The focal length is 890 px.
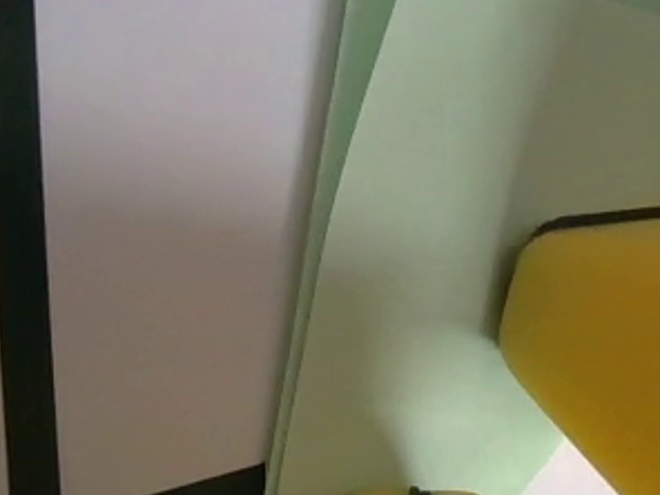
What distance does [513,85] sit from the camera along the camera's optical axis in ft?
0.318

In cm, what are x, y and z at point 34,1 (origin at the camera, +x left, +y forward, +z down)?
(2.2, 6.8, -1.9)

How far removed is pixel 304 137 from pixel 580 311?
0.033m

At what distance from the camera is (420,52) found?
0.293ft

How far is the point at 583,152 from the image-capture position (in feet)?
0.344

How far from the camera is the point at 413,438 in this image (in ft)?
0.314

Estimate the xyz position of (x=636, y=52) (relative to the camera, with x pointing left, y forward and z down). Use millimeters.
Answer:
(-39, 108, -25)

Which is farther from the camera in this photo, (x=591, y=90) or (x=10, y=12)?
(x=591, y=90)

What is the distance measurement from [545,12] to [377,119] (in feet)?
0.086

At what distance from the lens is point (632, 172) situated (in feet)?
0.363

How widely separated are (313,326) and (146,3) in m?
0.034

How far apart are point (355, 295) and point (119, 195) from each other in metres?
0.026

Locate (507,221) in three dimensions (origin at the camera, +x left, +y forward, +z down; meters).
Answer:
(-0.020, 0.099, -0.003)

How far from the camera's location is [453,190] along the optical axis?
0.309 ft

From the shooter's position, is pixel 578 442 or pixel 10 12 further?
pixel 578 442

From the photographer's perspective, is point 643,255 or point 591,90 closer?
point 643,255

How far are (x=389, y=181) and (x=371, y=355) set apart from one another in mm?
18

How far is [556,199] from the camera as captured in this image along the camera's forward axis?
4.06 inches

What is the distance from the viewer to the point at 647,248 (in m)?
0.081

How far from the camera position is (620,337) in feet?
0.272

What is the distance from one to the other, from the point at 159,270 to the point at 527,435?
5.2 cm
